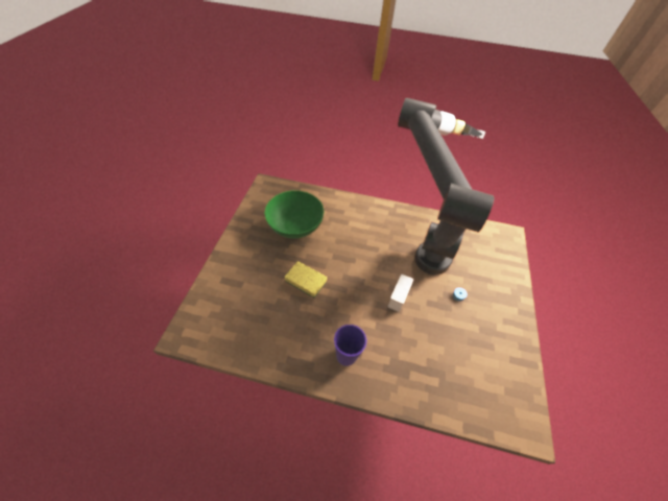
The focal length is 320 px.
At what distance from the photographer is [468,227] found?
0.671 m

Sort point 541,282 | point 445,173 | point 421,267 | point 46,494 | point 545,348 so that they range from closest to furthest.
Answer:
point 445,173
point 421,267
point 46,494
point 545,348
point 541,282

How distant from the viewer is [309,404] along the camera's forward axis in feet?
5.027

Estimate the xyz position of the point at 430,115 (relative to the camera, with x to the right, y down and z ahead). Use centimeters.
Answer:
(26.9, -37.6, 90.1)

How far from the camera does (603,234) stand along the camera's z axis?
88.82 inches

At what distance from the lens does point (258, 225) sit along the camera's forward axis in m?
1.022

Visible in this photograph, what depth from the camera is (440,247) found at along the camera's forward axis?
860 mm

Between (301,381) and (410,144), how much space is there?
246.9cm

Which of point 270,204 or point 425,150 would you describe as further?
point 270,204

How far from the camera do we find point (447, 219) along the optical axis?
678 mm

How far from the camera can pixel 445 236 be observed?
783 millimetres

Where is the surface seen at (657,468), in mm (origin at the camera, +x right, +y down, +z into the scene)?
(1437, 968, 1440)

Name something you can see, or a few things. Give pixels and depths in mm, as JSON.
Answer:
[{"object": "cup", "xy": [349, 343], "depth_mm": 790}, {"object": "bowl", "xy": [294, 214], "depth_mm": 1051}, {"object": "block", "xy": [400, 292], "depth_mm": 843}, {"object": "sponge", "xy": [306, 279], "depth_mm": 886}]

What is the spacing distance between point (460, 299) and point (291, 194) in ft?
1.947

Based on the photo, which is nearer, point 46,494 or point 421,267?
point 421,267

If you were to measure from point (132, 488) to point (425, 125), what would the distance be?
1.742 m

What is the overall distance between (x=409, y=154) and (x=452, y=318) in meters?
2.094

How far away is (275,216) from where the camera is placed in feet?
3.345
